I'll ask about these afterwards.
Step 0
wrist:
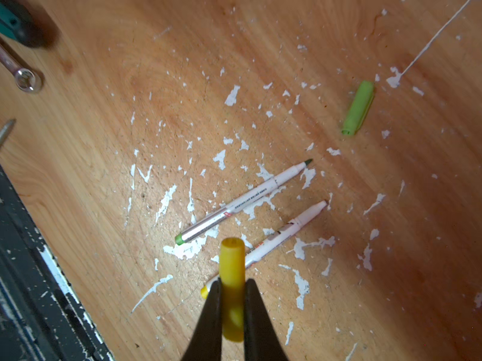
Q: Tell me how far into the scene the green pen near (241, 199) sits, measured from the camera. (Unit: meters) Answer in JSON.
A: {"result_m": 0.175}
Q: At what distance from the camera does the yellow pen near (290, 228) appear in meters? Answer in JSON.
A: {"result_m": 0.173}
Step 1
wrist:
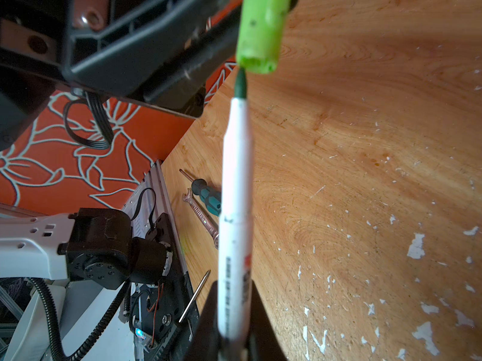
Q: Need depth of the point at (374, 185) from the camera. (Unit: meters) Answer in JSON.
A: {"result_m": 0.203}
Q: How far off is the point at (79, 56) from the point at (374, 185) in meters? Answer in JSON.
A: {"result_m": 0.235}
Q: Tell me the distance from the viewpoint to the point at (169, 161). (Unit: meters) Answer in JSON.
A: {"result_m": 0.521}
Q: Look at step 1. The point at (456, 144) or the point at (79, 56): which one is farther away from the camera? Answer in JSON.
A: {"result": "point at (456, 144)"}
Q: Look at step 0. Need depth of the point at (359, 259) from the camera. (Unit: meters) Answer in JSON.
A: {"result_m": 0.177}
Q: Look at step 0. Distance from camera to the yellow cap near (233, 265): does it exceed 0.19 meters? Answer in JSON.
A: {"result": false}
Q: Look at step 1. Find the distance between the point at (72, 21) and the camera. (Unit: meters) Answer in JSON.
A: {"result_m": 0.068}
